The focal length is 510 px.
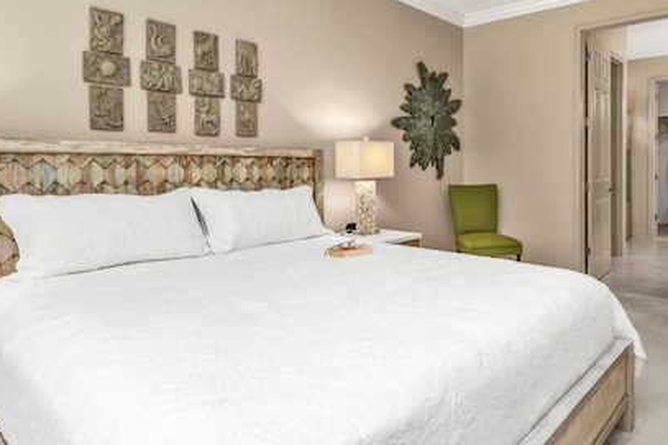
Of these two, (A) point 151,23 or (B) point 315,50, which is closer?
(A) point 151,23

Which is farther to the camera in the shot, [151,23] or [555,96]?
[555,96]

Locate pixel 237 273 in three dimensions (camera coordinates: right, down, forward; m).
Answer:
(-0.39, 0.21, 2.19)

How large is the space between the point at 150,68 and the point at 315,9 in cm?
141

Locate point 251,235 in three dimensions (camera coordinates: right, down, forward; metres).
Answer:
(-0.43, 0.06, 2.80)

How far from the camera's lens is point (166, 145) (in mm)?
2885

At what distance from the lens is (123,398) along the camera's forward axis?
1.08 metres

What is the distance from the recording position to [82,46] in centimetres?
265

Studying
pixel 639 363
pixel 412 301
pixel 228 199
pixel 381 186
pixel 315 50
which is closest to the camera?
pixel 412 301

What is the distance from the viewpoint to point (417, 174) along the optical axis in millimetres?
4732

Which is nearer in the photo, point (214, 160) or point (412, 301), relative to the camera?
point (412, 301)

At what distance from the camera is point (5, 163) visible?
242cm

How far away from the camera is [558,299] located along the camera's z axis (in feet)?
5.67

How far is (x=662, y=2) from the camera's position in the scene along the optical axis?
383cm

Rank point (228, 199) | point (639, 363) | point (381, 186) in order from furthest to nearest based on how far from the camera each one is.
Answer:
1. point (381, 186)
2. point (228, 199)
3. point (639, 363)

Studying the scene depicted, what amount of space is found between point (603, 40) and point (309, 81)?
340cm

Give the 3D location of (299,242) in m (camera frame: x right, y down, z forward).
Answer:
(-0.19, 0.11, 3.03)

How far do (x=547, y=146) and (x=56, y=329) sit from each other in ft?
14.3

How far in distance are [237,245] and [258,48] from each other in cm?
142

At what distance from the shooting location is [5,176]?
2420mm

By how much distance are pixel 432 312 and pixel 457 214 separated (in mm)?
3484

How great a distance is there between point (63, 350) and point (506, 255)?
3.76 metres

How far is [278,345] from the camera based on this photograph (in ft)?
4.26
